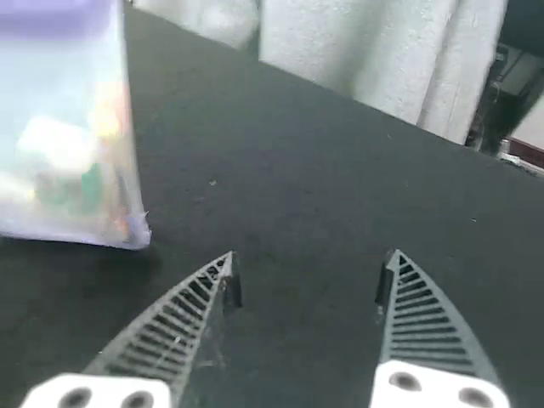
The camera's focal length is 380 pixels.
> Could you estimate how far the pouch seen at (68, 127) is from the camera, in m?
approx. 0.192 m
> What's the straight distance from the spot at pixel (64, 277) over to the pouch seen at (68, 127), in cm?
approx. 12.4 cm
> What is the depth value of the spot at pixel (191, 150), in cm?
approx. 36.2 cm
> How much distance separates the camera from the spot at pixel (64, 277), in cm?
approx. 26.6 cm
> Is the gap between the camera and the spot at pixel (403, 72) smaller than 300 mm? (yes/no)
no
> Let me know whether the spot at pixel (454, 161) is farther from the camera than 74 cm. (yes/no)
no
